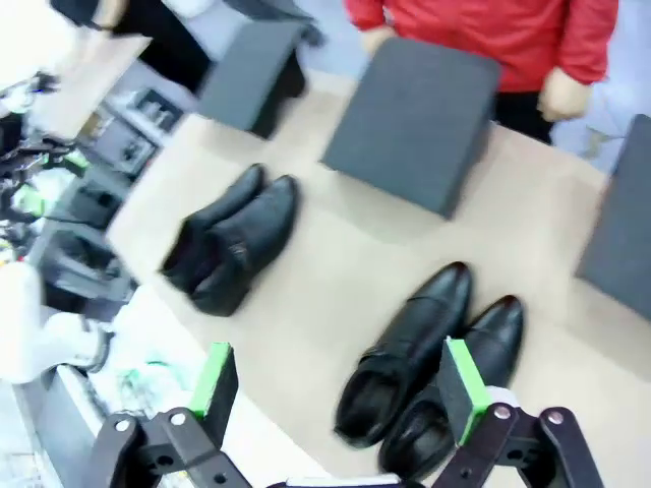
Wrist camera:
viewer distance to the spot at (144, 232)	30.3 in
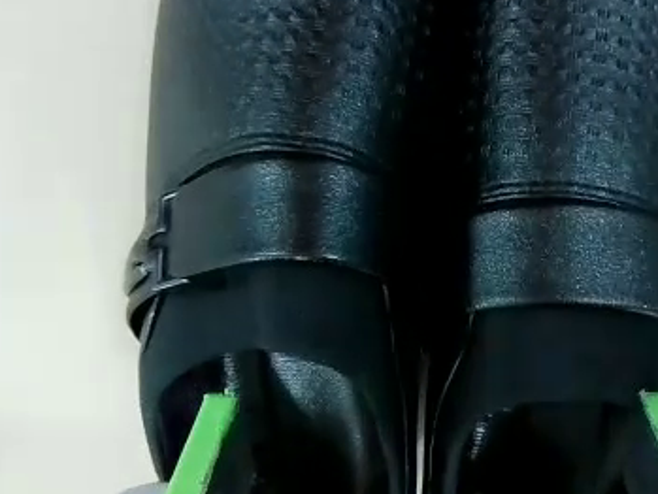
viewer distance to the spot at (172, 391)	5.4 in
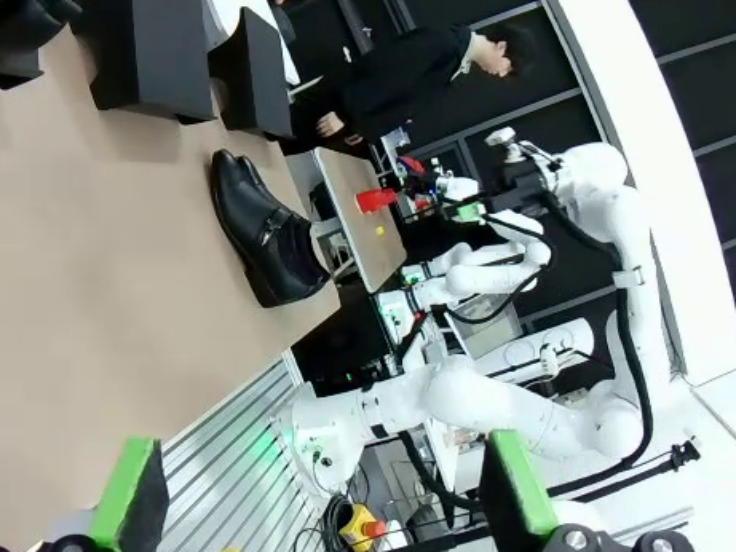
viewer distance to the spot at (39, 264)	18.6 in
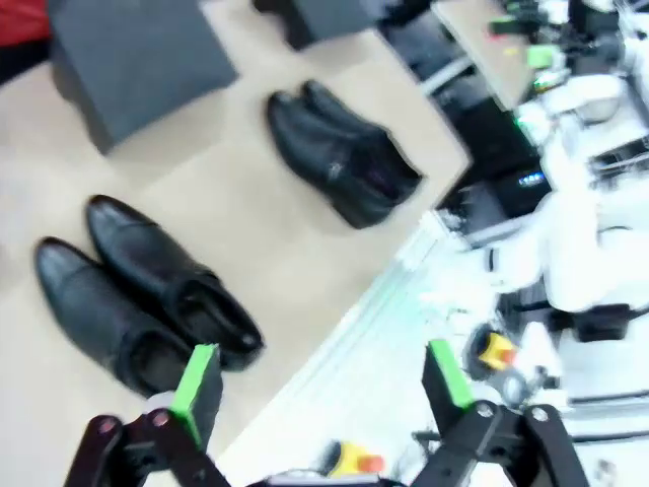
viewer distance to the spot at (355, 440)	25.9 in
